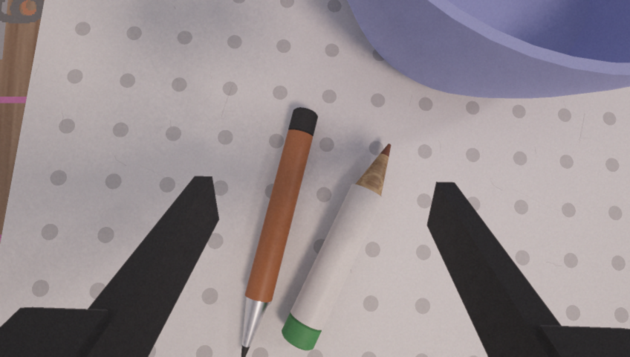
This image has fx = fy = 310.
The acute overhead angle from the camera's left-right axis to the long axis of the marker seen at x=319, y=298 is 64 deg.
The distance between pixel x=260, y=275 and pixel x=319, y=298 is 1 in.
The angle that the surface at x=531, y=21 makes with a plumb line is 90 deg.
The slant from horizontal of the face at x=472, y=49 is 83 deg.
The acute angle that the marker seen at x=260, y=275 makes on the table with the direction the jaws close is 78 deg.
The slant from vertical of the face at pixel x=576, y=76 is 7 deg.
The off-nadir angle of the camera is 8 deg.
